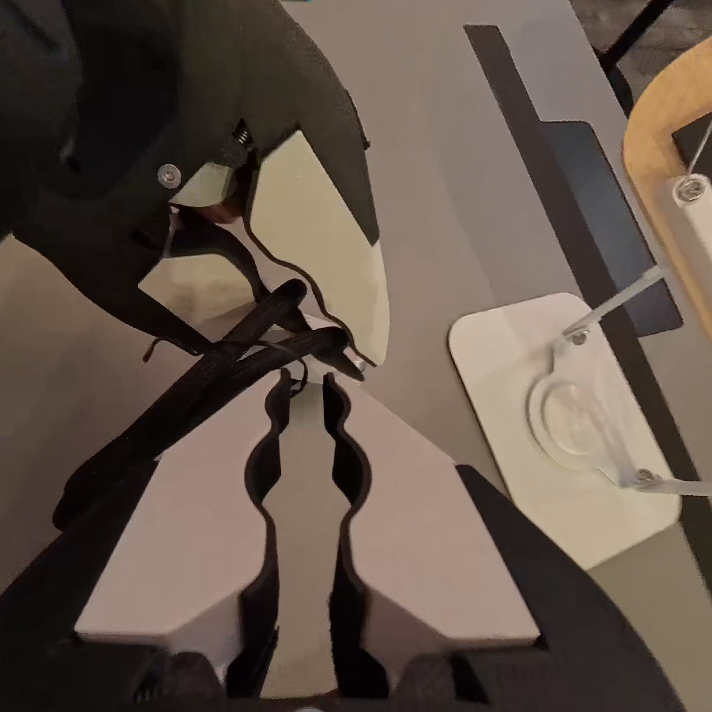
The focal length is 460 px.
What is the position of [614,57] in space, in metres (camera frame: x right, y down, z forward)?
(0.791, -0.909, 1.717)

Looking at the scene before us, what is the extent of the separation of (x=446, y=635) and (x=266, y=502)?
0.842 feet

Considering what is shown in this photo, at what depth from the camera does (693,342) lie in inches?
20.54

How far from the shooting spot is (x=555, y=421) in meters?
0.401

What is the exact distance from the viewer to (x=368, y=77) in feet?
1.618

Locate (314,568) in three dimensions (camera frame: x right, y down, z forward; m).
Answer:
(-0.030, 0.146, 0.292)

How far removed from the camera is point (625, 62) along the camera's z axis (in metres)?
2.129

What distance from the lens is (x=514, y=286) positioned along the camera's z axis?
1.508 feet

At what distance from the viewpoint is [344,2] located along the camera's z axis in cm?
52.2

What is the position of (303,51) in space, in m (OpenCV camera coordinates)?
(-0.014, -0.069, 0.118)

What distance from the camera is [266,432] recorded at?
10.0 centimetres

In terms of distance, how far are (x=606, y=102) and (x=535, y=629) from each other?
2.290ft

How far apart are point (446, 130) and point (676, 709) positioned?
52.0cm

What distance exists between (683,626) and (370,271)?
0.431 meters

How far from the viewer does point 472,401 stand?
38.9 cm

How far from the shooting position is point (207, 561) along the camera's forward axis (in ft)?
0.221

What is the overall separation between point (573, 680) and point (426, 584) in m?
0.021
